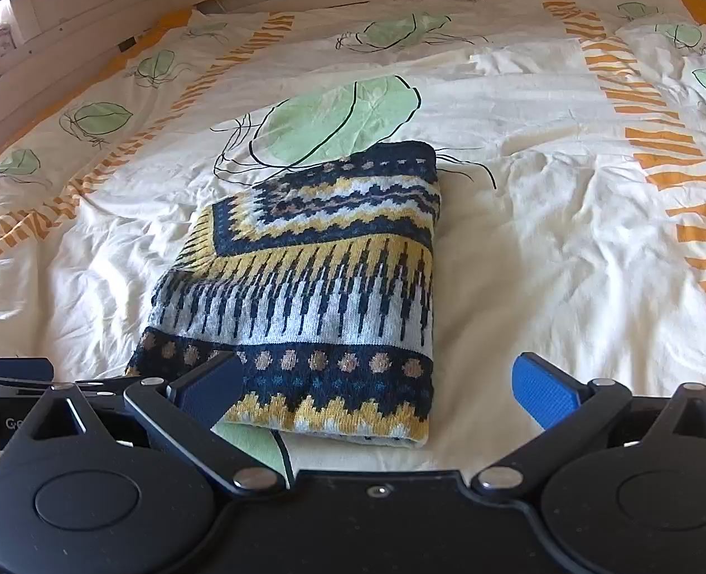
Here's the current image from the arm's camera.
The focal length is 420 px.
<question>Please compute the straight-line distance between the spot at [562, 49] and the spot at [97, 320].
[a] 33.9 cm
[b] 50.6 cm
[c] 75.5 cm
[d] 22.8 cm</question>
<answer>c</answer>
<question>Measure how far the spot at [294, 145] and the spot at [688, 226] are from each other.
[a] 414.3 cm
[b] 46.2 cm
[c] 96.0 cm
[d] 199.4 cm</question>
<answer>b</answer>
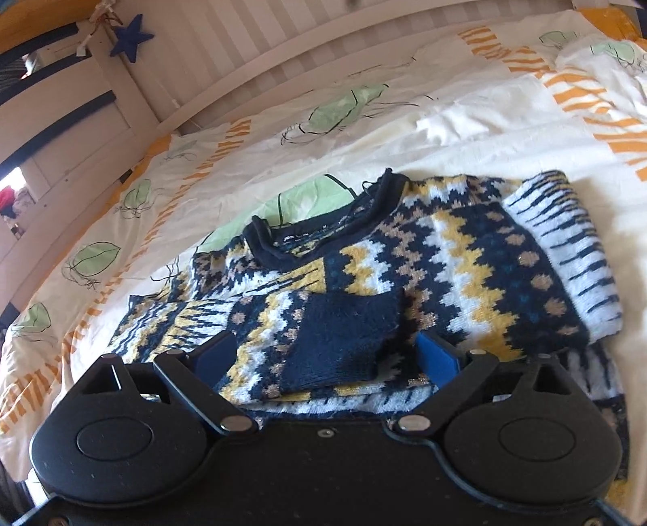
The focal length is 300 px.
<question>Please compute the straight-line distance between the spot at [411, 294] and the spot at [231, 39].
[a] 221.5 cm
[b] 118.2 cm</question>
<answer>b</answer>
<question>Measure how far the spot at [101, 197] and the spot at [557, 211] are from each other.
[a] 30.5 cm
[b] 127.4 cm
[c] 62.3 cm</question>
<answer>b</answer>
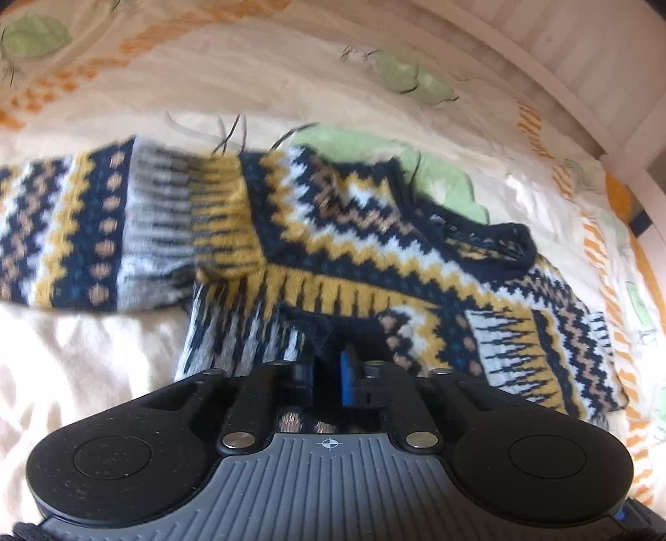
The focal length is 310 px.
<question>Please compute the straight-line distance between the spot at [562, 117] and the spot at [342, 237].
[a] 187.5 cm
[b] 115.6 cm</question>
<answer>b</answer>
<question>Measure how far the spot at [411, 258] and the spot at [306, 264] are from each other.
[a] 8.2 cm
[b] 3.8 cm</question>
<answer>a</answer>
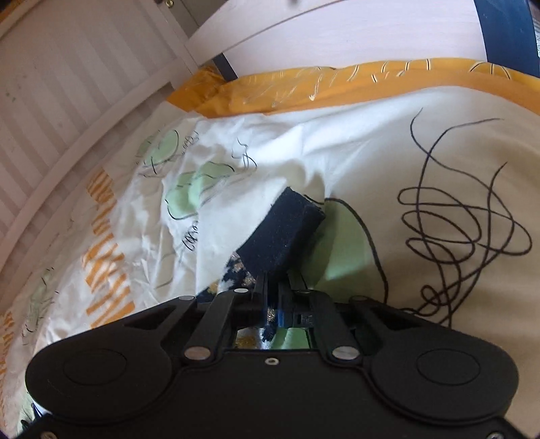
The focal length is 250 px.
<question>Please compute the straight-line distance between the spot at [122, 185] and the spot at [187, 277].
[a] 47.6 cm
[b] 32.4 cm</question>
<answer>a</answer>
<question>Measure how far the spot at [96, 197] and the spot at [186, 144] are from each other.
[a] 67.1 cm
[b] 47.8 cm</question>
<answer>b</answer>
